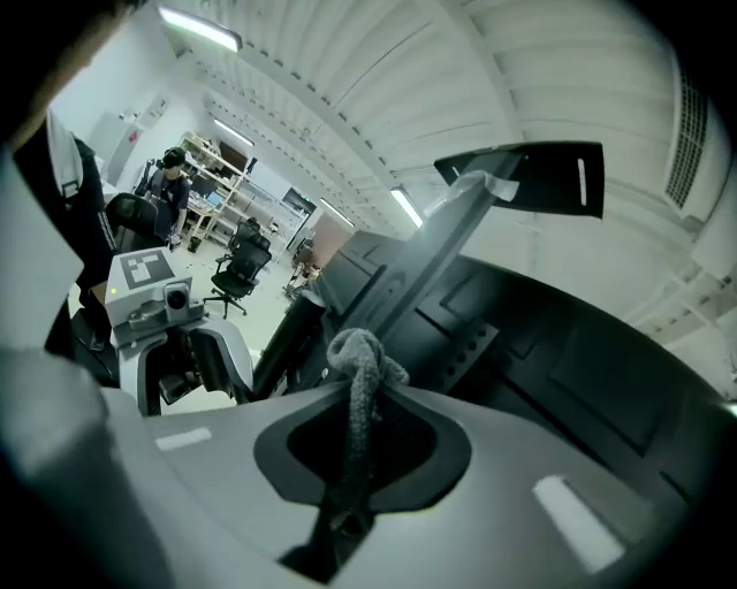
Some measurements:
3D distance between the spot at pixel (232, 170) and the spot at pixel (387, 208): 408.3 cm
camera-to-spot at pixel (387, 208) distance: 333.0 cm
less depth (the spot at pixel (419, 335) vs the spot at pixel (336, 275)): the spot at pixel (419, 335)
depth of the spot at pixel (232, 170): 314.0 cm
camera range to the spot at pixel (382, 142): 161.9 cm
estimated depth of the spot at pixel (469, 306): 21.4 cm
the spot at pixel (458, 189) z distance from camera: 16.6 cm
